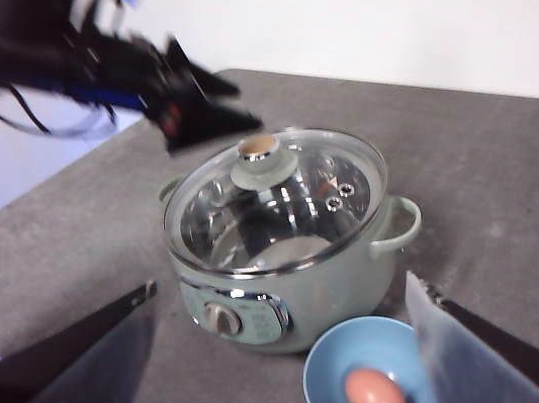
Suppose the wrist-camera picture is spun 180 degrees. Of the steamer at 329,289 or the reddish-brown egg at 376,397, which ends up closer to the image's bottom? The steamer.
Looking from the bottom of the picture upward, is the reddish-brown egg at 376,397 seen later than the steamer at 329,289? No.
